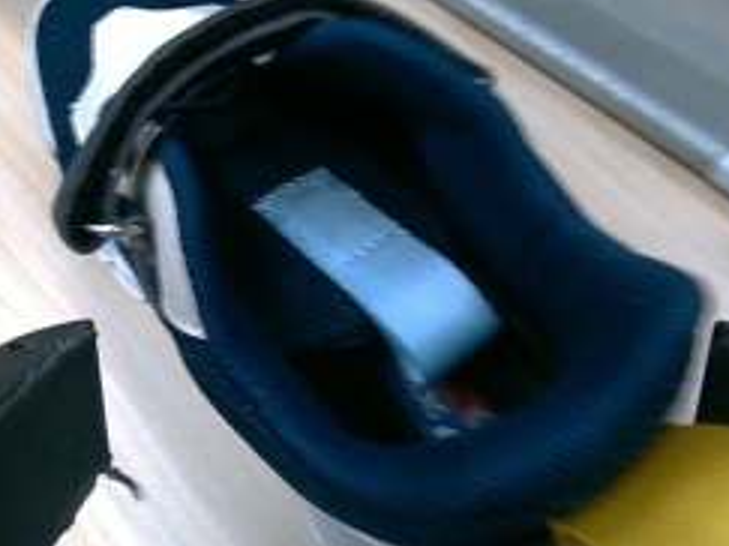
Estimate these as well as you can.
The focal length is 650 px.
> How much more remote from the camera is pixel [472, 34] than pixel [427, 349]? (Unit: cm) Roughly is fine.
11 cm
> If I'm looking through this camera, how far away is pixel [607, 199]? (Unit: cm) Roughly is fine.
20 cm
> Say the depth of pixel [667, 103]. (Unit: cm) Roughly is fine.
20 cm
